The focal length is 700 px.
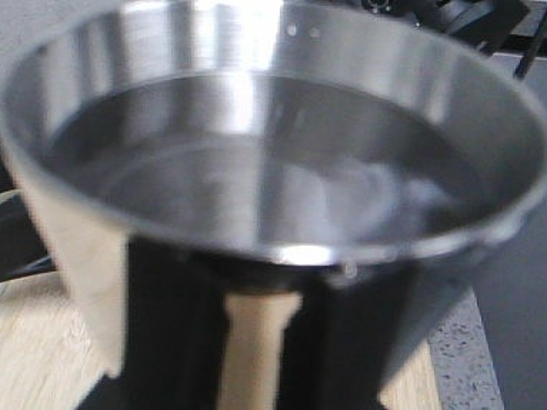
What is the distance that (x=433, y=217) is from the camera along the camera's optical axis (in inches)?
4.23

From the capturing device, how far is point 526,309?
0.94m

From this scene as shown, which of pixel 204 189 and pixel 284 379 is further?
pixel 204 189

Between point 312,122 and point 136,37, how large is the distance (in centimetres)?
3.3

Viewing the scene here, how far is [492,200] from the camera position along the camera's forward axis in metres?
0.10

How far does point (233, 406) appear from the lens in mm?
72

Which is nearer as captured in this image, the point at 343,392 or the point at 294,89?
the point at 343,392

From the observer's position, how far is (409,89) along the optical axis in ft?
0.37

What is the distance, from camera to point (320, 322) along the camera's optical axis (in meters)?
0.06

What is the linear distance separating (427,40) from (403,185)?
23 mm

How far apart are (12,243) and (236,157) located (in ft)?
0.52

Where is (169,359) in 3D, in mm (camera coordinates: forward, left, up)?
(69, 10, -15)

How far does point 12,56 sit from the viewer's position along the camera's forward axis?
0.50 metres

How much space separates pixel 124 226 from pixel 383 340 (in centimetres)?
2.7

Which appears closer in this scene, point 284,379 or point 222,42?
point 284,379

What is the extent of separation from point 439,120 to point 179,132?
0.04m

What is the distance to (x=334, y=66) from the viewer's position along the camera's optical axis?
11.8cm

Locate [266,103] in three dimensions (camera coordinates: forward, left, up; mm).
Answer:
(120, 1, 17)

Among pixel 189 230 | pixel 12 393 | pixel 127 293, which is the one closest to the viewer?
pixel 127 293

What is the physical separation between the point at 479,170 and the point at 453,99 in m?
0.01

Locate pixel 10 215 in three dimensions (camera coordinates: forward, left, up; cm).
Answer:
(24.3, 9.2, -0.4)

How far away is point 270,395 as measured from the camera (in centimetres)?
7.0

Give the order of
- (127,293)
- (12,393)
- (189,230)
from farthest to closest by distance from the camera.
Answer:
(12,393), (189,230), (127,293)
